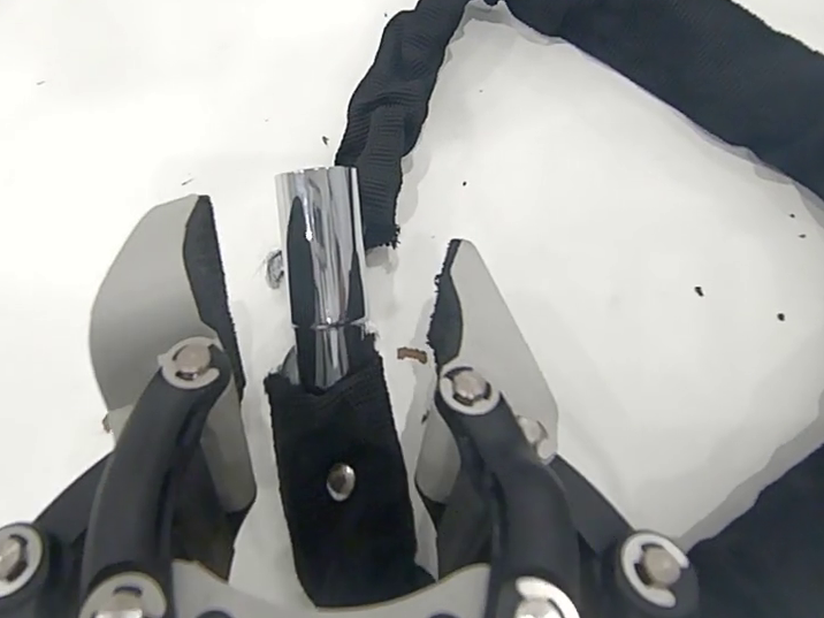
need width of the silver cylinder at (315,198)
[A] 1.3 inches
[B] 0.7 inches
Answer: B
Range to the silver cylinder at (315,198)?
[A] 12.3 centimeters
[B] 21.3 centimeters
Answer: A
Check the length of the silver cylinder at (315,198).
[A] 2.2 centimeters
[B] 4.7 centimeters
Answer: B
